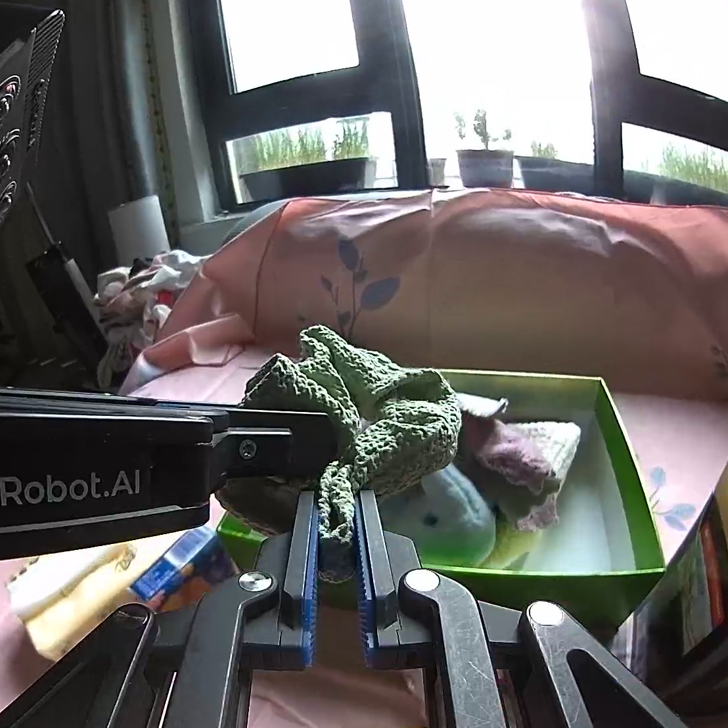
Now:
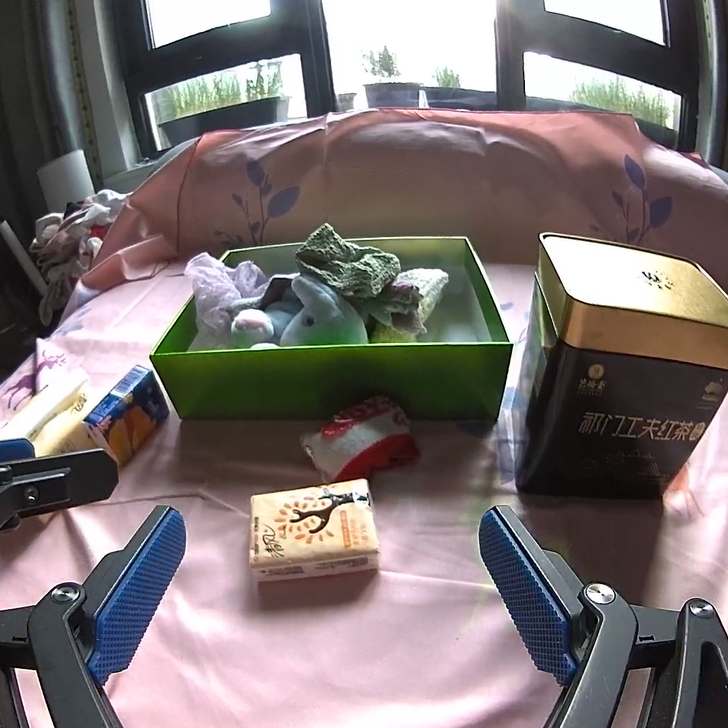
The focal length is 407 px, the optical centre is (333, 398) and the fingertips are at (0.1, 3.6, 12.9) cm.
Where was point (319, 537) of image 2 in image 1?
out of view
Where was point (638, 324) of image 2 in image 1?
out of view
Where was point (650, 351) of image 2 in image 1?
out of view
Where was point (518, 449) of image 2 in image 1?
[635, 666]
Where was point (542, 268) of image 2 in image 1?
[727, 500]
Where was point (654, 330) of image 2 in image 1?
out of view
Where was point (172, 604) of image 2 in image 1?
out of view
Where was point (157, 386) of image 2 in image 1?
[223, 554]
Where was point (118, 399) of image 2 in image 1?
[174, 569]
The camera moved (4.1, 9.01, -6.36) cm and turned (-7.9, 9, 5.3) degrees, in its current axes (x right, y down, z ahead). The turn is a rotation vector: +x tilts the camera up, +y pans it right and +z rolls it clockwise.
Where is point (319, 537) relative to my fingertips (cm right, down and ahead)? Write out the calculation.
In image 1: out of view, so can't triangulate
Depth by eye ≈ 21.4 cm
Right of the camera ≈ -0.8 cm
Down from the camera ≈ 7.6 cm
Offset = (right, down, depth) − fingertips = (-0.8, 7.6, 21.4) − (0.1, 3.6, 12.9) = (-0.9, 4.0, 8.5) cm
Between the fingers? no
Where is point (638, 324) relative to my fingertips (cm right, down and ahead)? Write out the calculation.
In image 1: out of view, so can't triangulate
Depth by eye ≈ 14.8 cm
Right of the camera ≈ 14.2 cm
Down from the camera ≈ -3.5 cm
Offset = (right, down, depth) − fingertips = (14.2, -3.5, 14.8) − (0.1, 3.6, 12.9) = (14.1, -7.1, 1.9) cm
Between the fingers? no
